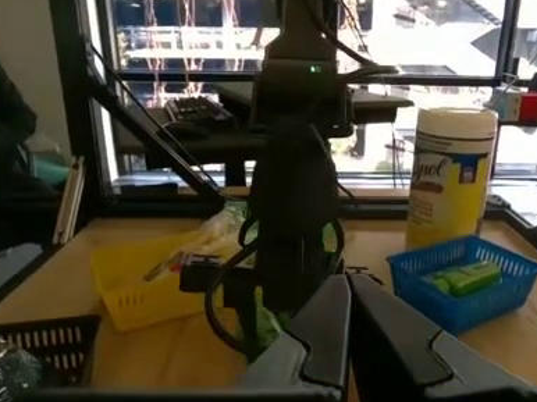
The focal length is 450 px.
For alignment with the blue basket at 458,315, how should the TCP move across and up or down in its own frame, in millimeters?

right 139, down 202

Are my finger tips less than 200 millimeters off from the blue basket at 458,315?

no

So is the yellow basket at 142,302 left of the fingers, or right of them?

left

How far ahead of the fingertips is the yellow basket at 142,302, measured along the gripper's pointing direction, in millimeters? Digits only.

307

